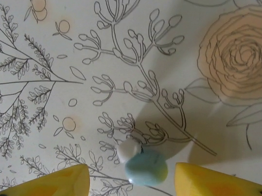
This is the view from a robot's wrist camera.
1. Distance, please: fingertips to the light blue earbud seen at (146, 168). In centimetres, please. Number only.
0.7
